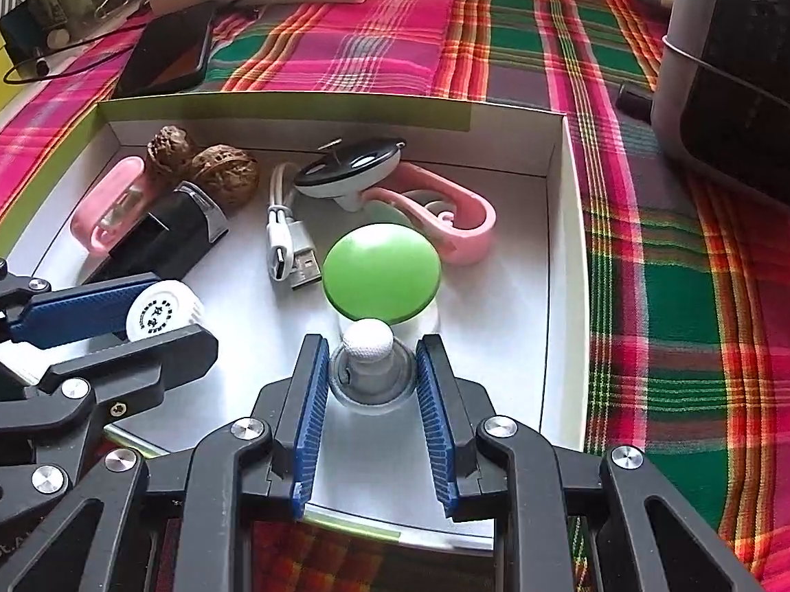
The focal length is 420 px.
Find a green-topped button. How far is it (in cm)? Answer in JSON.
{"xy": [383, 272], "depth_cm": 11.6}
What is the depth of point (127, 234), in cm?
14.8
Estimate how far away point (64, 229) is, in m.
0.186
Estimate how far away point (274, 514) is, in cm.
6.5
